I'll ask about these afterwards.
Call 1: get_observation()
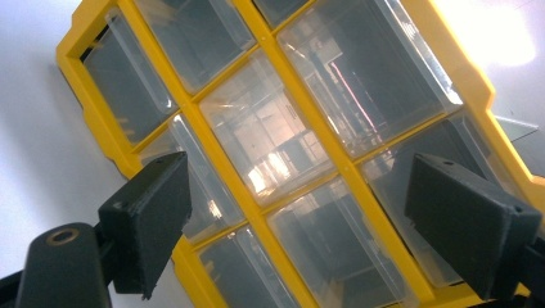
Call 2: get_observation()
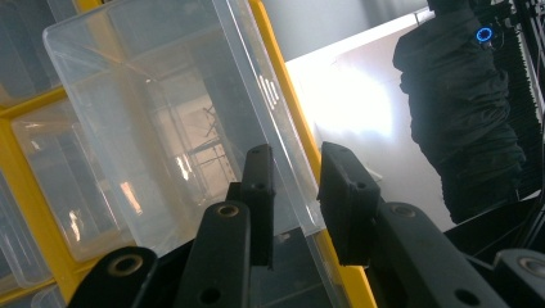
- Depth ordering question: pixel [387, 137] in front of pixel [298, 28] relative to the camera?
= no
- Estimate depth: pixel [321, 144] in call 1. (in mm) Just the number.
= 221
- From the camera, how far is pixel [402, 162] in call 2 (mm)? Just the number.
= 2326
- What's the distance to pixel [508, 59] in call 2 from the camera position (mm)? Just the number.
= 1357
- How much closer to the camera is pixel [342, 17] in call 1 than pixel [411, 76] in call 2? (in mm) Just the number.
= 1213
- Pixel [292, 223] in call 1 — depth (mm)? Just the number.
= 249
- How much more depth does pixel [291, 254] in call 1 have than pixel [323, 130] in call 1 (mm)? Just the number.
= 34
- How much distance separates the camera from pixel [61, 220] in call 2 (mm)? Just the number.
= 200
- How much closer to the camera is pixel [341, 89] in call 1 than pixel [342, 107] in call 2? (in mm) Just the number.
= 1935
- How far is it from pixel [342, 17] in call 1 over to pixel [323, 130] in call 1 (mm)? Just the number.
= 83
